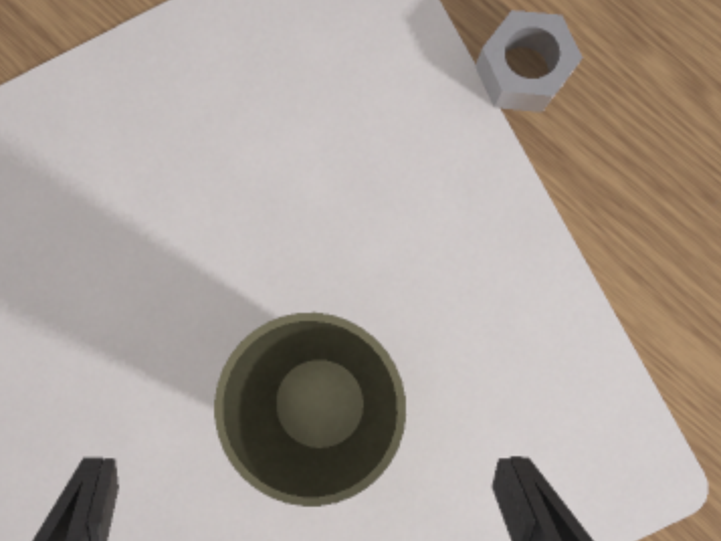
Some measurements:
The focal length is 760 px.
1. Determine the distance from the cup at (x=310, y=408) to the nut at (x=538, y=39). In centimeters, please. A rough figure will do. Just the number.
20
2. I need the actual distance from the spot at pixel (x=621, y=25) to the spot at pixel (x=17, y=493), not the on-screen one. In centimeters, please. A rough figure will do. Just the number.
36
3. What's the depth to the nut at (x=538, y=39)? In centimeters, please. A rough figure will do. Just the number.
37
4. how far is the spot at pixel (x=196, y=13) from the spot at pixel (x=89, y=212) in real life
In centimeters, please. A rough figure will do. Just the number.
11
